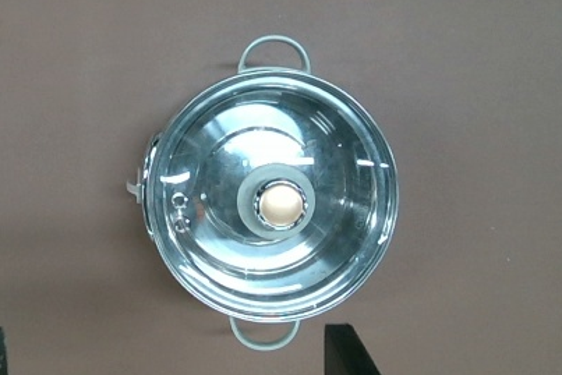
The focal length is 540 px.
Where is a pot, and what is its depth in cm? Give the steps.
Pixel: (264, 188)
Opposite edges: (181, 284), (362, 108)
Size in the image = √((362 − 181)² + (284 − 108)²) = 252 px
Actual size ≈ 23.9 cm
Depth = focal length × actual size / size in the image = 540 × 23.9 / 252 = 51.2 cm
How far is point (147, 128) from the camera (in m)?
0.64
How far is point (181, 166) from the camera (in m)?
0.58
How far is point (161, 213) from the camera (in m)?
0.52
